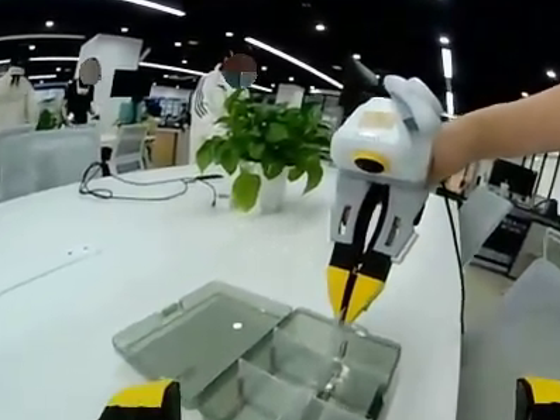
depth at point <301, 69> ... 536.1 centimetres.
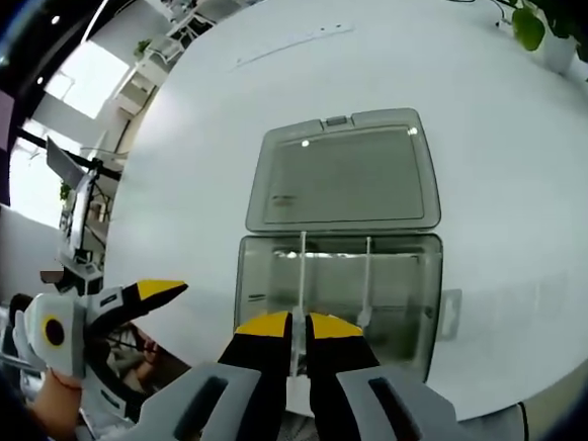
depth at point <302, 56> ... 28.7 centimetres.
